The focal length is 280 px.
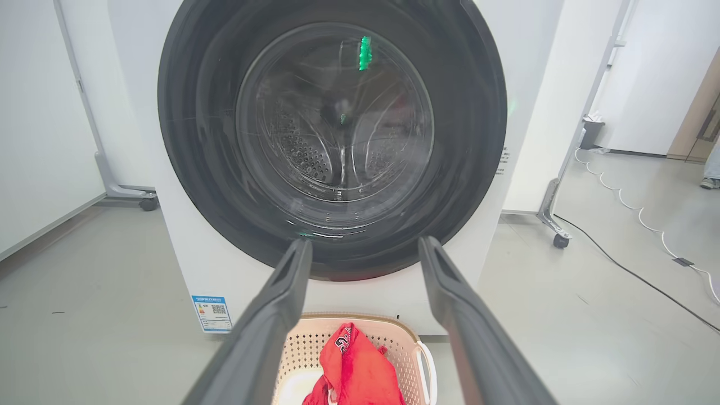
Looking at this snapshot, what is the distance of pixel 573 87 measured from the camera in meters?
0.862

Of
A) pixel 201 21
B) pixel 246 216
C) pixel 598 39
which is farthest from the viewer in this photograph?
pixel 598 39

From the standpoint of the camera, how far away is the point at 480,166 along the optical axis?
371 millimetres

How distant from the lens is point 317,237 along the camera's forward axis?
43.6 cm

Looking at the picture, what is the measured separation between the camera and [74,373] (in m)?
0.435

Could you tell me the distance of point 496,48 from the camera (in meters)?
0.320

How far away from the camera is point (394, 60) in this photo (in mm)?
351

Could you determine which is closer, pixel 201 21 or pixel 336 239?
pixel 201 21

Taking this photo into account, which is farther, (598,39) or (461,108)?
(598,39)

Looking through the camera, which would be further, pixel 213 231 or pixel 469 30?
pixel 213 231

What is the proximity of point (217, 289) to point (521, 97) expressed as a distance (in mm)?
614

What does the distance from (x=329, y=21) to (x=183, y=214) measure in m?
0.362

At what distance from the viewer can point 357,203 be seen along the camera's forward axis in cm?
44.9

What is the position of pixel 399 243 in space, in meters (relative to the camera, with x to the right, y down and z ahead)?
(0.059, 0.046, 0.434)

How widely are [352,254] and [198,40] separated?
347 mm

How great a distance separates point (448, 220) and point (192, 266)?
1.495 ft

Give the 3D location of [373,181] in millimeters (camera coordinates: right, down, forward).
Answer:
(19, -51, 440)

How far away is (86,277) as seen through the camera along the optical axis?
602mm

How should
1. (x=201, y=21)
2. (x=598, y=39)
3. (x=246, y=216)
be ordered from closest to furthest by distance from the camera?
(x=201, y=21), (x=246, y=216), (x=598, y=39)

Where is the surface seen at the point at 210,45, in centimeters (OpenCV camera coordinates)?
(-18.2, -20.2, 31.9)

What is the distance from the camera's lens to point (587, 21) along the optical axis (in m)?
0.764

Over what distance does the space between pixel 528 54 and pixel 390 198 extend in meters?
0.273

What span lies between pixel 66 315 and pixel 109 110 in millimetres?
586
